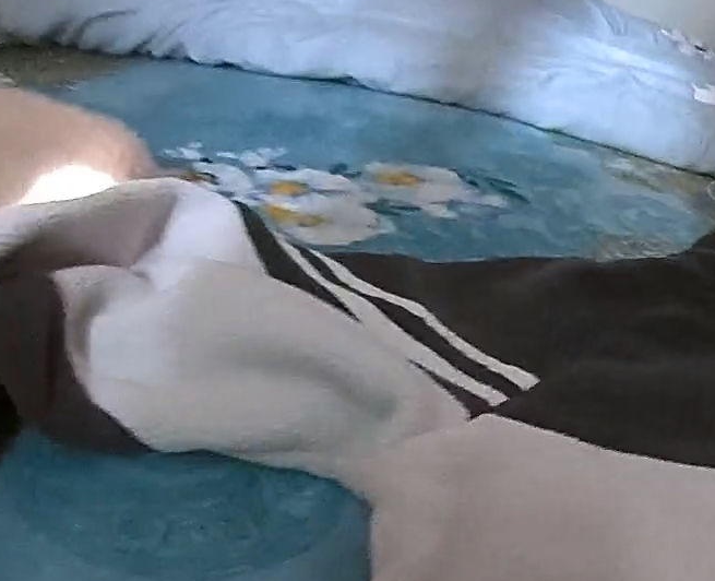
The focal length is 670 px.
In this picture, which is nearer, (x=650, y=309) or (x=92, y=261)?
(x=92, y=261)

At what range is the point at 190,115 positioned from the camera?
52.1 cm

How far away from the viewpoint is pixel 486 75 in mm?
592

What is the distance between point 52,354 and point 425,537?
127 mm

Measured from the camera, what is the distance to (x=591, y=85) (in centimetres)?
57.7

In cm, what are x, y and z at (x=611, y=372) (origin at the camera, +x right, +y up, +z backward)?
(9.4, -2.9, -23.5)

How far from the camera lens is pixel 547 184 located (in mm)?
456

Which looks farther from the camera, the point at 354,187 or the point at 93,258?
the point at 354,187

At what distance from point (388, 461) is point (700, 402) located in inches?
5.07

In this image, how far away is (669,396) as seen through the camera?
22.8 centimetres

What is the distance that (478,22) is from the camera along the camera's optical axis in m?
0.714

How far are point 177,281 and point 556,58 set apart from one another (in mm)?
522

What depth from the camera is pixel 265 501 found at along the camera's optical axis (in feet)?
0.636

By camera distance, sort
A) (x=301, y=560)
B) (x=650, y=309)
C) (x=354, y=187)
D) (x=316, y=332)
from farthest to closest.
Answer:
(x=354, y=187), (x=650, y=309), (x=316, y=332), (x=301, y=560)

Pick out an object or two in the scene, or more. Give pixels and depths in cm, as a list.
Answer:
- bed [128,530]: 17.9 cm

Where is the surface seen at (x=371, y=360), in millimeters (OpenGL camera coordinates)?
(4, -21, -198)

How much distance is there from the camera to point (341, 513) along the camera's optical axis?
0.192m

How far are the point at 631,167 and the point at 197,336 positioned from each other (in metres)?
0.440
